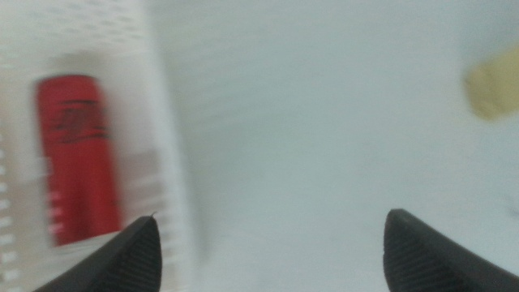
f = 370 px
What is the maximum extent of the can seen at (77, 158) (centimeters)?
~14.2 centimeters.
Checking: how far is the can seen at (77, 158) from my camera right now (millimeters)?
~311 millimeters.
